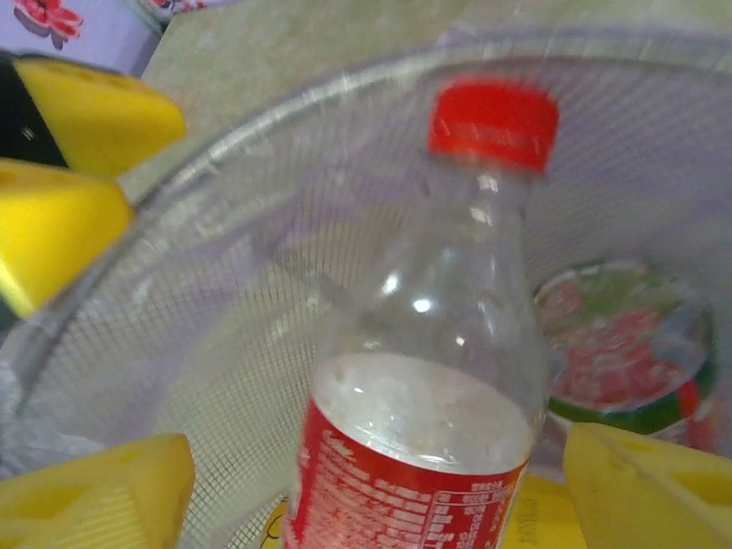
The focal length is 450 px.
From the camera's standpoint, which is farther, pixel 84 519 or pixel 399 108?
pixel 399 108

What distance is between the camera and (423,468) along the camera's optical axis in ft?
0.30

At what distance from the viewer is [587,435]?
0.275ft

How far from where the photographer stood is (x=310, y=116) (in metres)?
0.14

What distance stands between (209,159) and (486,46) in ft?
0.28

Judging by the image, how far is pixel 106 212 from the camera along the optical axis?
12.2 centimetres

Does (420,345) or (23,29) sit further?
(23,29)

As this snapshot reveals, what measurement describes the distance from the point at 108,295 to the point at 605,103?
161 mm

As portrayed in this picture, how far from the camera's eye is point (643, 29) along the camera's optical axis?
15.80 inches

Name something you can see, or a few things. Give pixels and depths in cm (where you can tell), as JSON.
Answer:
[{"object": "clear red-capped bottle", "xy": [458, 343]}, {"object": "upright bottle", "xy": [427, 378], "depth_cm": 9.8}]

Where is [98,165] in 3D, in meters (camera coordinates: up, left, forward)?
(0.047, 0.115, 0.187)

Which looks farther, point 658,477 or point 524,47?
point 524,47

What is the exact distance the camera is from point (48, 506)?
0.235 ft

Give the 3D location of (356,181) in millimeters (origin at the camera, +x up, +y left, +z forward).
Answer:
(33, 5, 158)

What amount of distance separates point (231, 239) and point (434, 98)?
0.08 meters

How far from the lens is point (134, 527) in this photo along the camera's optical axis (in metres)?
0.07

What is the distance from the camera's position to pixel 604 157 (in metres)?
0.14
